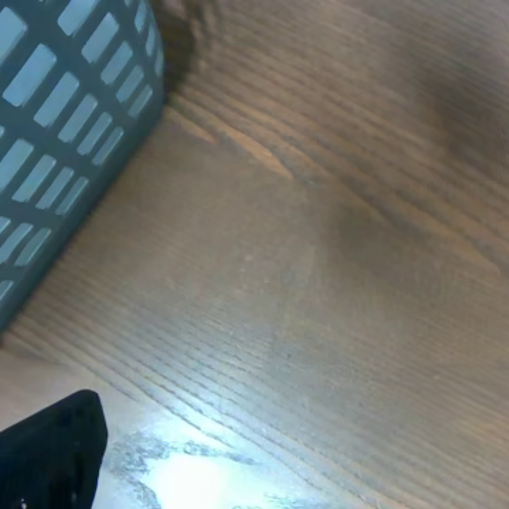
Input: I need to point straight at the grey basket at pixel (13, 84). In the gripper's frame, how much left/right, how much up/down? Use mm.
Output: left 118 millimeters; up 54 millimeters
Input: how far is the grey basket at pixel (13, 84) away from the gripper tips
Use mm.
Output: 175 millimeters
